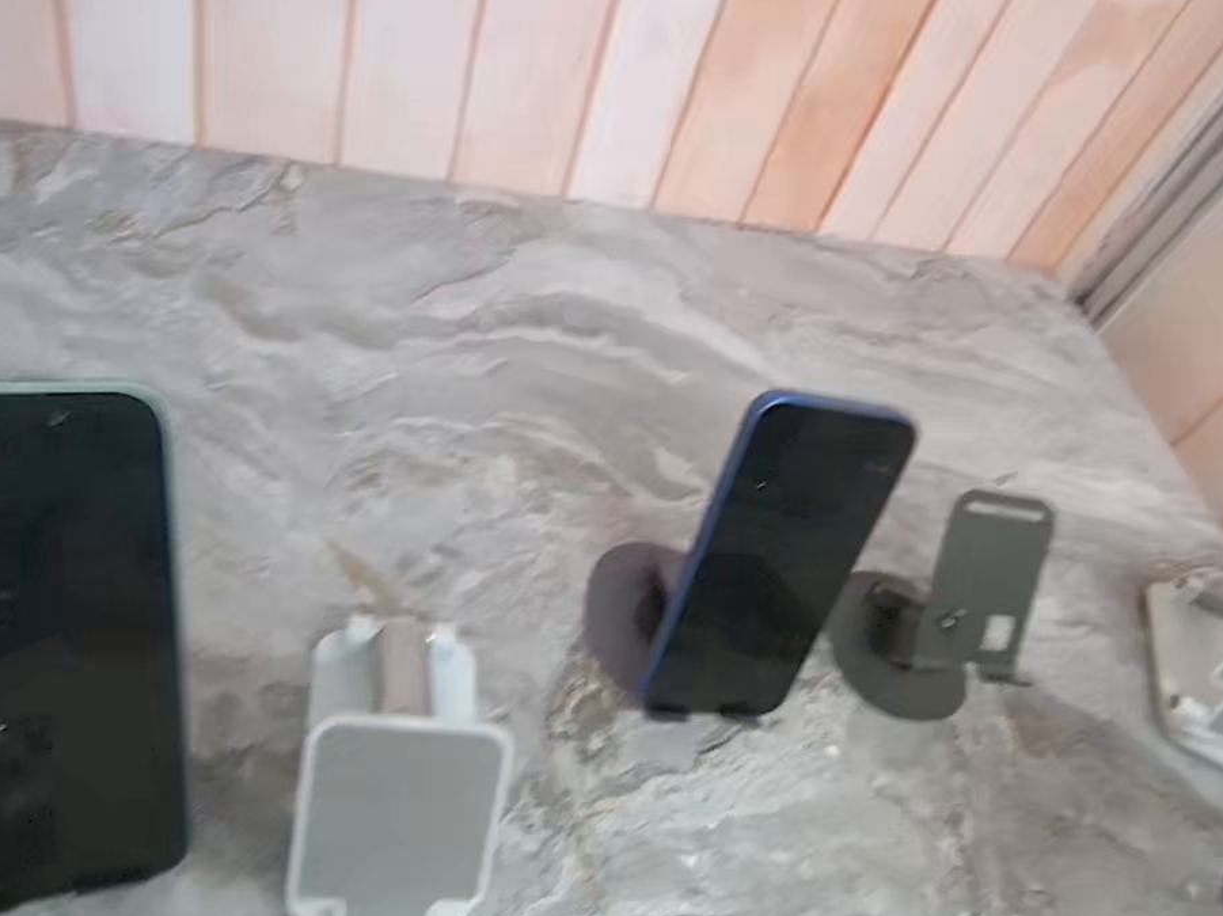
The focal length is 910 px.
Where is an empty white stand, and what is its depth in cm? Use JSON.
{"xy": [398, 821], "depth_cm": 29.8}
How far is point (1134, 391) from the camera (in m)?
0.705
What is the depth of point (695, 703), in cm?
39.6
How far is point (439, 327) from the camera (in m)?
0.509
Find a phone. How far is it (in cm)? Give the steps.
Location: (31, 645)
Edges: (10, 381), (72, 892)
Size in pixels = √((72 - 10)² + (892 - 381)²) = 515 px
Real size ≈ 14.5 cm
Distance from the camera = focal length × real size / size in pixels = 910 × 14.5 / 515 = 25.6 cm
